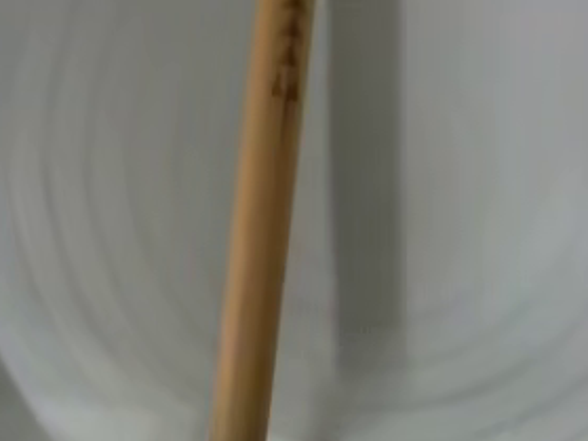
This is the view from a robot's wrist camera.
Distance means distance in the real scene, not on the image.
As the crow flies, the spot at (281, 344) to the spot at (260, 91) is 0.042 m.
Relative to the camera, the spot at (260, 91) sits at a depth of 0.092 m.
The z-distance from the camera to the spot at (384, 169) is 0.107 m.
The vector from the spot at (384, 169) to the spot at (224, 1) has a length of 0.036 m.
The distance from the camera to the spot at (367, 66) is 0.106 m.
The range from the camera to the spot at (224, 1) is 0.107 m.
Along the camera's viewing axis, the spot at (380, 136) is 0.107 m out.
